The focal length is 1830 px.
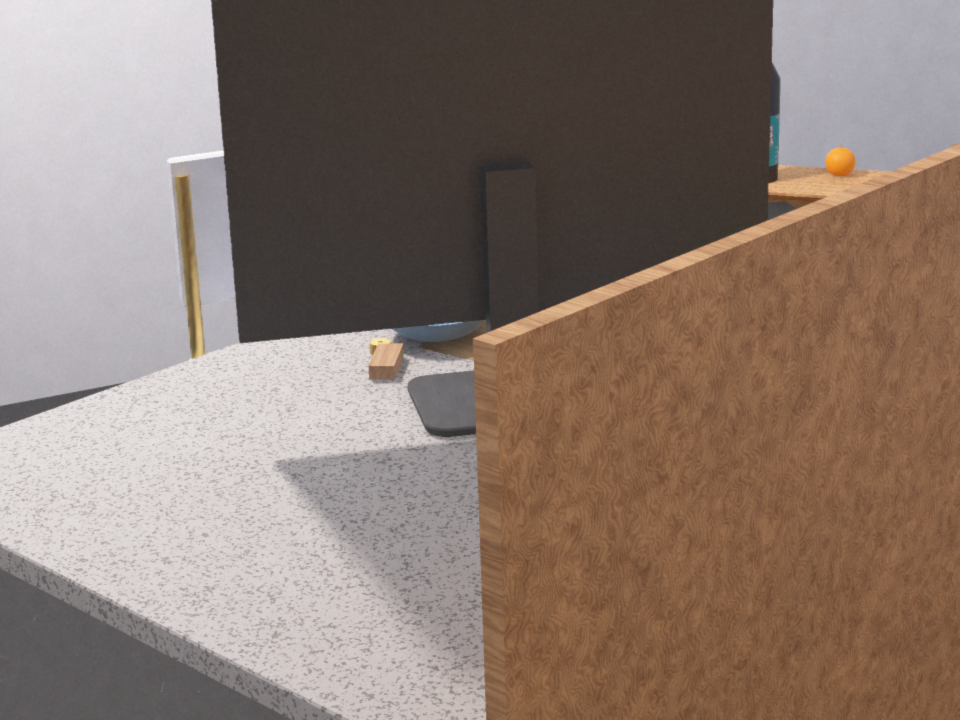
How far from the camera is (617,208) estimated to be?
2.03 metres

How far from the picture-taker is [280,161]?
193.9 centimetres

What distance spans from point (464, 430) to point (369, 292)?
0.18 meters

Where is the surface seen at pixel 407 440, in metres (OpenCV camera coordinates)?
(-0.079, 0.088, 1.998)

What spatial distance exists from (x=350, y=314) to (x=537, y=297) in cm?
20.7

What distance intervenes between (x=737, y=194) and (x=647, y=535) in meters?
0.75

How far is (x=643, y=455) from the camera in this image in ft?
4.50

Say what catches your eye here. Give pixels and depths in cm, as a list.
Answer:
- block (386, 361): 217.7 cm

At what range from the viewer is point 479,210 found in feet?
6.57

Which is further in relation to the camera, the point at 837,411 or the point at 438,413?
the point at 438,413

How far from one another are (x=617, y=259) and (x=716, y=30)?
0.27 m

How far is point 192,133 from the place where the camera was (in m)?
4.54

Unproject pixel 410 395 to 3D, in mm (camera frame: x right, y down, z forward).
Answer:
(-80, 41, 2107)

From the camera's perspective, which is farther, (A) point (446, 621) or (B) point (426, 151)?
(B) point (426, 151)

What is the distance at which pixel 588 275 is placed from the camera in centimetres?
205.4

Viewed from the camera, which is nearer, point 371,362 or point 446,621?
point 446,621

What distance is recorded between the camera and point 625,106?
199.5 cm

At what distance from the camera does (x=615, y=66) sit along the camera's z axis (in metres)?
1.98
